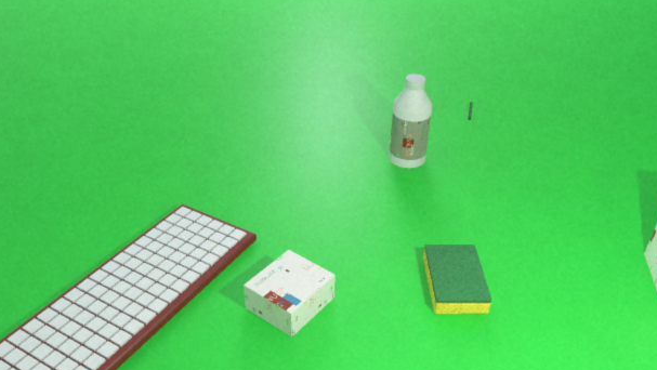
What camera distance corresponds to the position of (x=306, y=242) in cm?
84.1

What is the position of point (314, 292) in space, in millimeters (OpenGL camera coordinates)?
(-16, -124, -708)

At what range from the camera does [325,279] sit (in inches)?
28.55

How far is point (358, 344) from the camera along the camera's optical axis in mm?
696

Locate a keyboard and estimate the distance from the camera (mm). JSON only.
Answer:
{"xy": [63, 351], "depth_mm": 663}

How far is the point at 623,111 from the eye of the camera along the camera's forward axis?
46.00 inches

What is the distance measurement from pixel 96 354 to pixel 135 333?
4.5cm

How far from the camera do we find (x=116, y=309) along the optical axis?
2.336ft

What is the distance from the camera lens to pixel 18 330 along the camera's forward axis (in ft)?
2.248

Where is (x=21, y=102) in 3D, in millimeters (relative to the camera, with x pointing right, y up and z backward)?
(-569, 153, -1156)

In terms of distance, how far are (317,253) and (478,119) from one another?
476mm

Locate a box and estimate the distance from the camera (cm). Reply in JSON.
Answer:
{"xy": [289, 292], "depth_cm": 70.7}

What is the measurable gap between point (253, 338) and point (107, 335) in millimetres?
160

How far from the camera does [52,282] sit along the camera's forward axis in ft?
2.528

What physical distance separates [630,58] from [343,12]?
27.13 inches

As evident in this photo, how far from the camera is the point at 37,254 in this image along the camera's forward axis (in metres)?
0.813

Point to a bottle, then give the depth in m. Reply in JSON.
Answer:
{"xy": [410, 124], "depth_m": 0.951}
